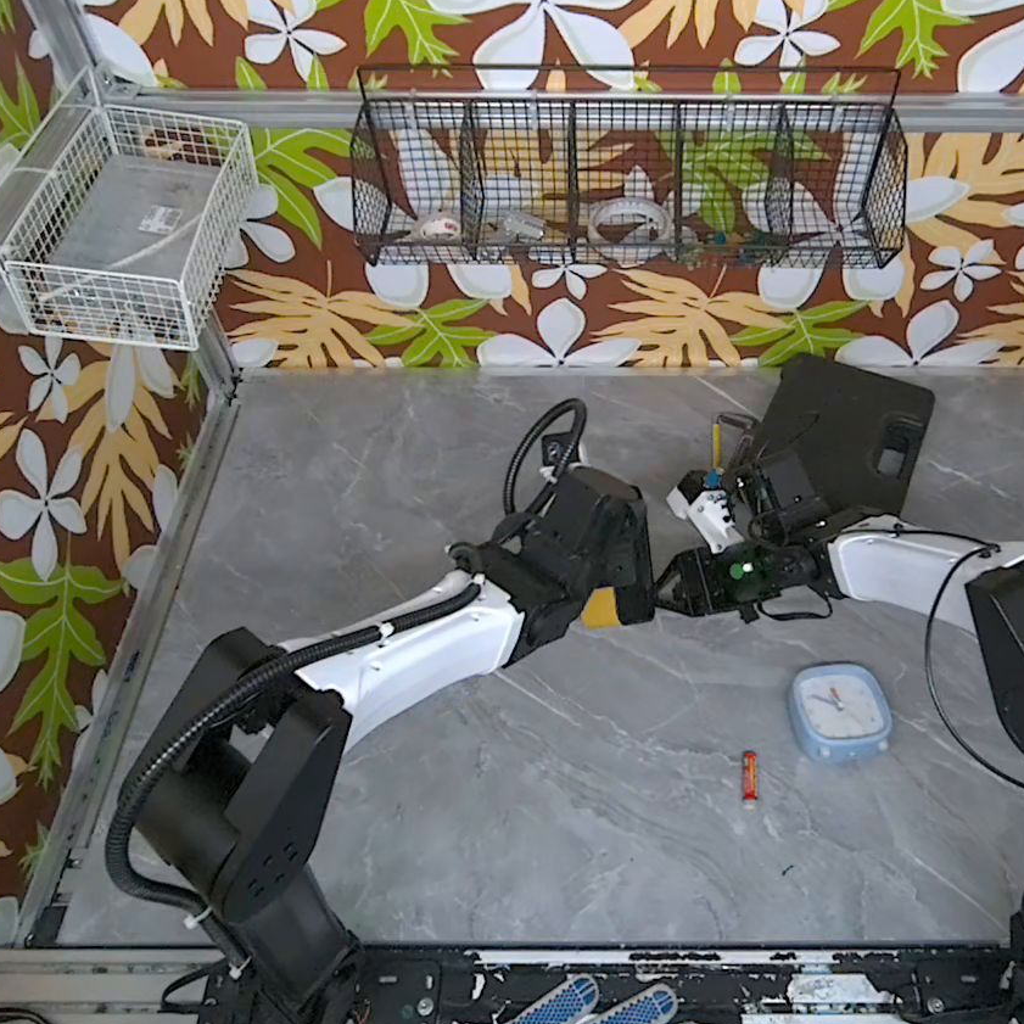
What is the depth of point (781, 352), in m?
1.250
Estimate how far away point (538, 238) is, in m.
0.974
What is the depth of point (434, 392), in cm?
121.7
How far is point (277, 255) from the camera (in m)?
1.112
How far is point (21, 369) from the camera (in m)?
0.841
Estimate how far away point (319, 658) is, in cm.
49.6
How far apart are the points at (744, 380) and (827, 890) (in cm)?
65.1
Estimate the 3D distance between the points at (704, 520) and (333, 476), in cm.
48.5
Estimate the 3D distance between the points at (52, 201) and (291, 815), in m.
0.670
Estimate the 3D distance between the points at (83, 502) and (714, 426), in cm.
73.6
